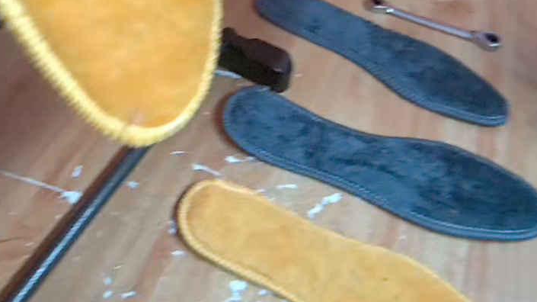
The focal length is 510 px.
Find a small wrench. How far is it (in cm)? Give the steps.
Location: (482, 38)
Opposite edges: (365, 0), (499, 44)
Apparent span = √((499 - 365)² + (44 - 0)²) = 141 px
Actual span ≈ 14.0 cm
Distance = focal length × actual span / apparent span = 510 × 14.0 / 141 = 50.6 cm
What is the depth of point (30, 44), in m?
0.131
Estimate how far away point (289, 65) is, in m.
0.452
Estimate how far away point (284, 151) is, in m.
0.413
